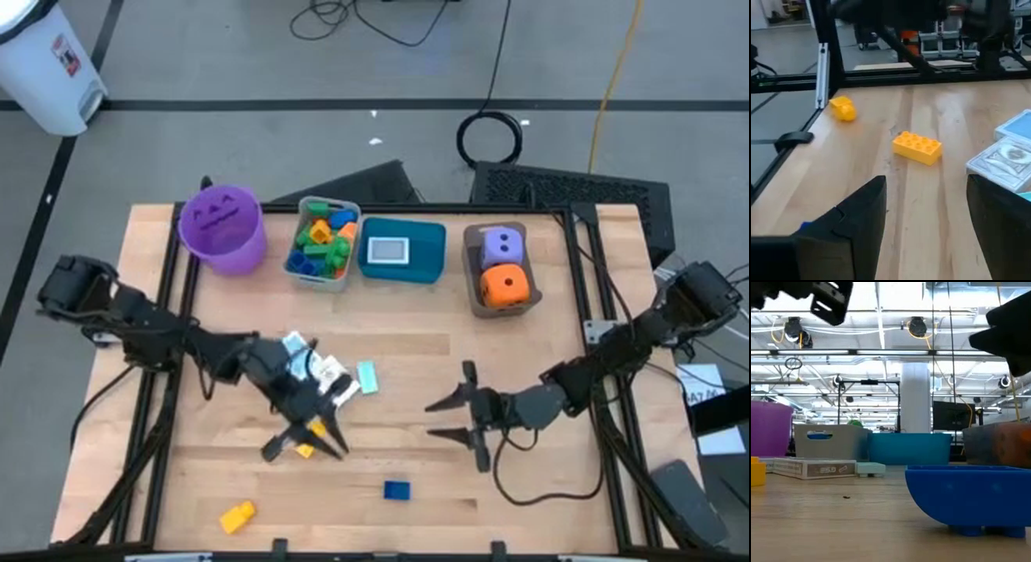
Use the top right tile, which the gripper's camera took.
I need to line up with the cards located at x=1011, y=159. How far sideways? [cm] Right by 12.1 centimeters.
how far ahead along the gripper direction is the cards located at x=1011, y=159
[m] Approximately 0.181 meters.
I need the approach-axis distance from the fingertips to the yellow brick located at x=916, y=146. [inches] Approximately 8.6 inches.
